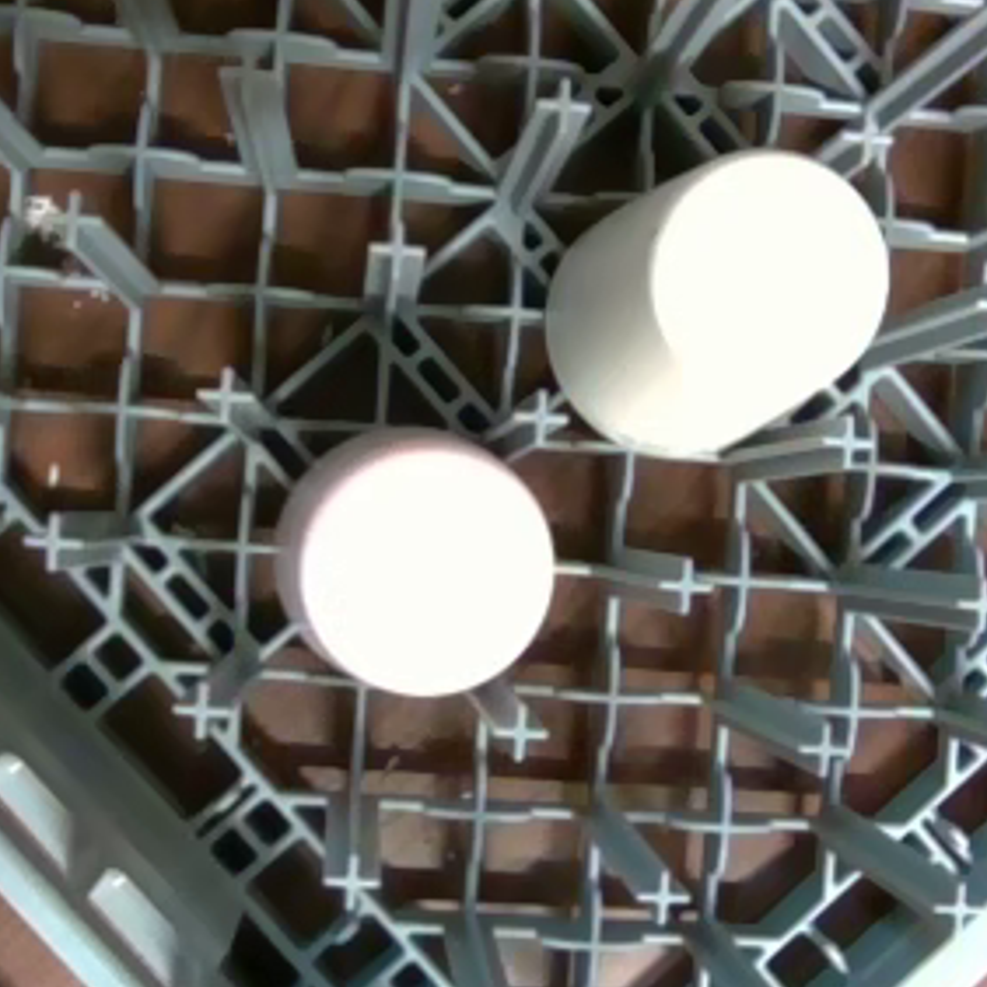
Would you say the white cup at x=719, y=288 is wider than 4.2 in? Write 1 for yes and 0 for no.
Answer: 0
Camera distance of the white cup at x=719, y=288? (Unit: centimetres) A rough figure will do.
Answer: 26 cm
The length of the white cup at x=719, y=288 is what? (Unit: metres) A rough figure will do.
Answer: 0.09 m
